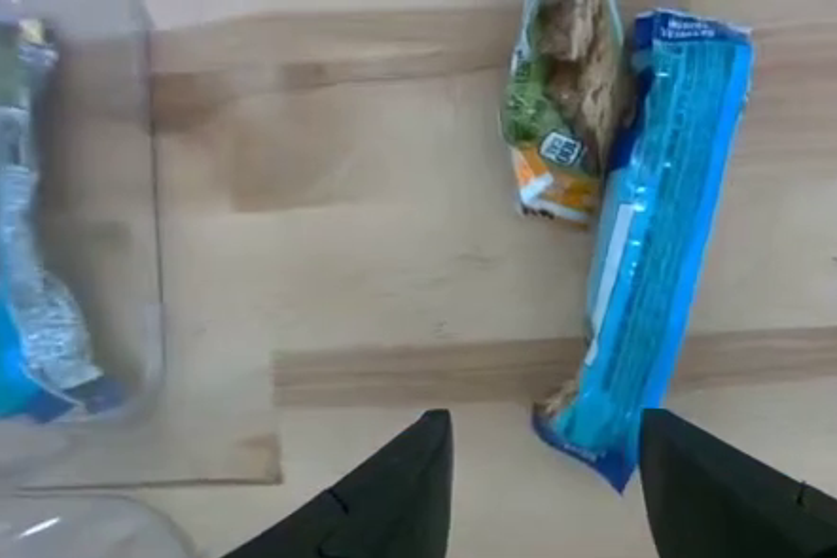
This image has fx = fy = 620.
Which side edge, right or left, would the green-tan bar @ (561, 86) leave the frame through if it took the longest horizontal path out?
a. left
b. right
a

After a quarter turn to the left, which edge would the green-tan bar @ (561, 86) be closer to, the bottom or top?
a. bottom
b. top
b

